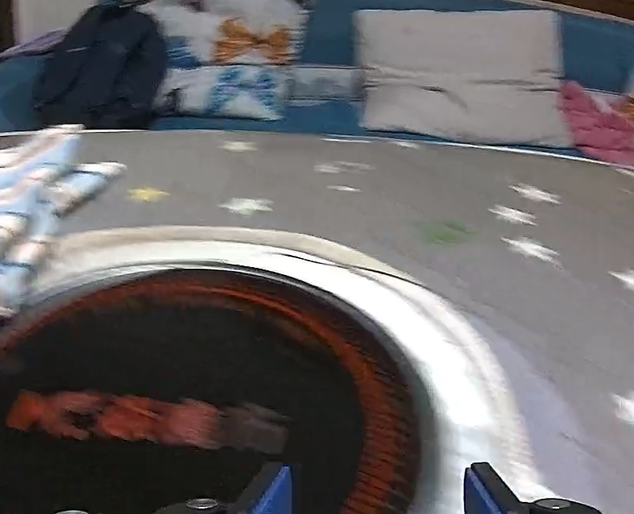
Q1. Farther one, pixel (x=147, y=100) or pixel (x=552, y=473)? Reply in plain English.
A1. In terms of distance to the camera, between pixel (x=147, y=100) and pixel (x=552, y=473) the larger belongs to pixel (x=147, y=100).

Q2. Now determine: pixel (x=324, y=213) or pixel (x=557, y=8), which is farther from the camera? Reply in plain English.
A2. Of pixel (x=324, y=213) and pixel (x=557, y=8), the one farther from the camera is pixel (x=557, y=8).

Q3. Taking pixel (x=69, y=501) as the reference, how far behind it is pixel (x=538, y=257) in depth? Reply in plain English.
A3. The front-to-back separation from pixel (x=69, y=501) back to pixel (x=538, y=257) is 15.1 cm.

Q4. Checking: how far is pixel (x=557, y=8) from pixel (x=538, y=257)? Reply in plain English.
A4. Taking depth into account, pixel (x=557, y=8) and pixel (x=538, y=257) are 165.7 cm apart.

Q5. how far away is pixel (x=79, y=413) from the camera in this shot
Reply in plain English.
A5. The camera depth at pixel (x=79, y=413) is 22.5 cm.

Q6. Say how far pixel (x=147, y=100) is from pixel (x=552, y=473). Reply in plain English.
A6. The straight-line distance between pixel (x=147, y=100) and pixel (x=552, y=473) is 144.5 cm.

